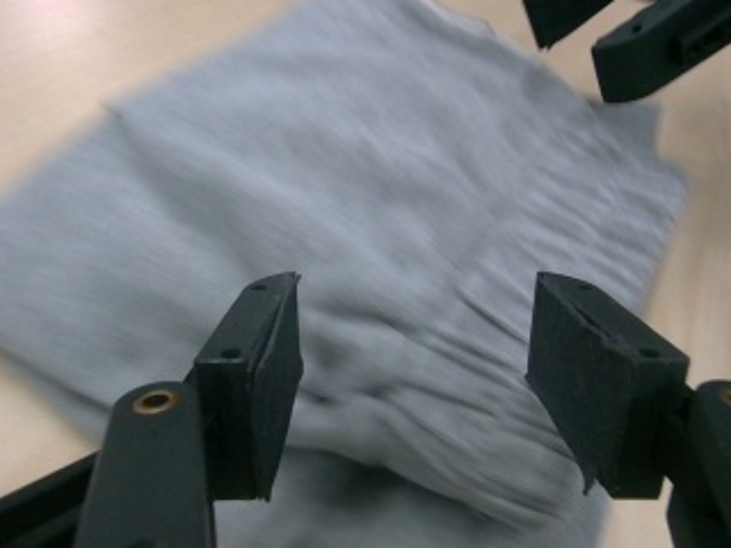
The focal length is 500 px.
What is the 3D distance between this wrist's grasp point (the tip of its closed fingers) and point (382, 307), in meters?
0.048

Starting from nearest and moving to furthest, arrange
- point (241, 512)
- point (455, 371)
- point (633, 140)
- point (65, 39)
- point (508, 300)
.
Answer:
point (241, 512)
point (455, 371)
point (508, 300)
point (633, 140)
point (65, 39)

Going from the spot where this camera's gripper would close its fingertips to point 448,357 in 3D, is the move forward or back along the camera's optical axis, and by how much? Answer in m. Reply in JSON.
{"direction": "forward", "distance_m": 0.039}

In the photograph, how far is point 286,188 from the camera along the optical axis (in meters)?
0.187

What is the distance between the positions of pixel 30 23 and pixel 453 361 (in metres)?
0.283

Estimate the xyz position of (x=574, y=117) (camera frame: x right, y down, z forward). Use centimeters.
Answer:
(10.3, -7.7, 24.2)

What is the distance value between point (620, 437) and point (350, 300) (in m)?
0.106

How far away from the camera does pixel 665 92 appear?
0.288 m

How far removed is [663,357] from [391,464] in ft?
0.295

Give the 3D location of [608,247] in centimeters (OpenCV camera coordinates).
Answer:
(9.7, -1.0, 19.5)

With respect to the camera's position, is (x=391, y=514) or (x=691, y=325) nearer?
(x=391, y=514)

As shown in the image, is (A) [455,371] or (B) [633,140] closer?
(A) [455,371]

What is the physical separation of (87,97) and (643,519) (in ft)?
0.891

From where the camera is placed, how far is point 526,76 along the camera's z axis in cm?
25.5

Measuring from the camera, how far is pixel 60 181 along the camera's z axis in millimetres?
182

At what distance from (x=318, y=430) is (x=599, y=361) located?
83mm

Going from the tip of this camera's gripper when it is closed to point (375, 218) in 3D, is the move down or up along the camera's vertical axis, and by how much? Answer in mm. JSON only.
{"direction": "up", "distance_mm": 29}

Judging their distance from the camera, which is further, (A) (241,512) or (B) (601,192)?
(B) (601,192)

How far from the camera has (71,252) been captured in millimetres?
167

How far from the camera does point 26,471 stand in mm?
127

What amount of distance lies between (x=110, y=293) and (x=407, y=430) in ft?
0.337

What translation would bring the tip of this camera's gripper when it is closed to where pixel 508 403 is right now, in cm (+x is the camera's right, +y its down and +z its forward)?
(2.8, 2.9, 2.7)

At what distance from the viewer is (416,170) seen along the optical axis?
8.14 inches

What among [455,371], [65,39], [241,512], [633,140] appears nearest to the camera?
[241,512]

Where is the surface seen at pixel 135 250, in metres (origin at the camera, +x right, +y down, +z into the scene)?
(-0.078, -0.008, 0.171)

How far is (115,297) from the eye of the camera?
6.24 inches

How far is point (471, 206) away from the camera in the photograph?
201mm
